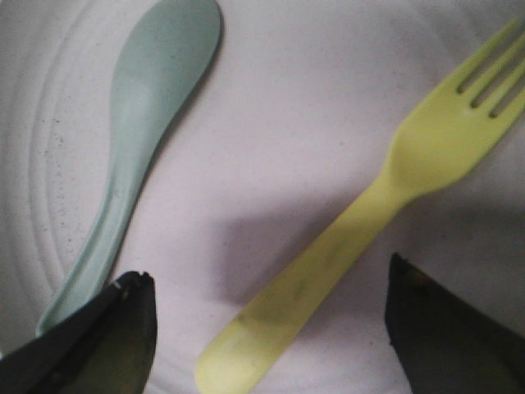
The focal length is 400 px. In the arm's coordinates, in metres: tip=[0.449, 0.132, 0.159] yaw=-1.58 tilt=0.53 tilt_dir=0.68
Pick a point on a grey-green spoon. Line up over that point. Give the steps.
Grey-green spoon: at (168, 51)
Spot straight below the gripper: (295, 281)
Offset right in the picture ≈ -0.045 m
Offset up in the picture ≈ 0.085 m
Picture right, in the arm's axes = (cos(yaw), sin(yaw)) = (cos(-1.58), sin(-1.58)) = (-0.009, -1.000)
Picture up, in the arm's axes = (-sin(yaw), cos(yaw)) = (1.000, -0.009)
Move = offset right × picture right + offset up × picture up = -0.045 × (-0.009, -1.000) + 0.085 × (1.000, -0.009) = (0.085, 0.044) m
Target = tip + move = (0.449, 0.132) + (0.085, 0.044) = (0.534, 0.176) m
Distance to move = √(0.085² + 0.044²) = 0.096 m
Already lined up (within 0.02 m)? 0.096 ≥ 0.02, so no
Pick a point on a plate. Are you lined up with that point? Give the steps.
Plate: at (283, 135)
Spot straight below the gripper: (295, 281)
Offset right in the picture ≈ -0.005 m
Offset up in the picture ≈ 0.053 m
Picture right, in the arm's axes = (cos(yaw), sin(yaw)) = (cos(-1.58), sin(-1.58)) = (-0.009, -1.000)
Picture up, in the arm's axes = (-sin(yaw), cos(yaw)) = (1.000, -0.009)
Move = offset right × picture right + offset up × picture up = -0.005 × (-0.009, -1.000) + 0.053 × (1.000, -0.009) = (0.053, 0.005) m
Target = tip + move = (0.449, 0.132) + (0.053, 0.005) = (0.502, 0.137) m
Distance to move = √(0.053² + 0.005²) = 0.053 m
Lined up (within 0.02 m)? 0.053 ≥ 0.02, so no
